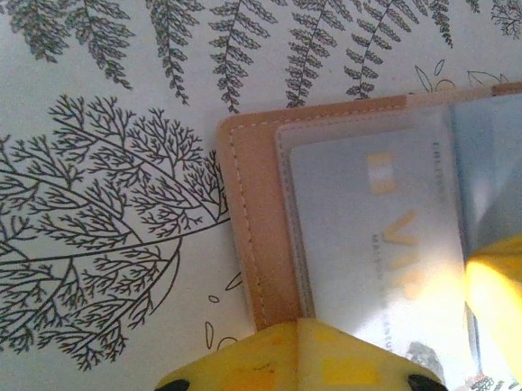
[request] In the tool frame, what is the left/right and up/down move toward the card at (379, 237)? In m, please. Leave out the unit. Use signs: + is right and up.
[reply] (0.023, 0.022)
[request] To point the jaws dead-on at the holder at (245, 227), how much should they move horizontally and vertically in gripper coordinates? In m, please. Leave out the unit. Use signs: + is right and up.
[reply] (-0.013, 0.029)
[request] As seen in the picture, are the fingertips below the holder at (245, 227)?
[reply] yes
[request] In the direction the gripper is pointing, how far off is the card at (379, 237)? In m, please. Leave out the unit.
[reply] 0.016
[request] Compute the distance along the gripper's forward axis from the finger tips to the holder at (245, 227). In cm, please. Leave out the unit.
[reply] 0.8
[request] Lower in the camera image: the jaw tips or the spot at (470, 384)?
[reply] the spot at (470, 384)
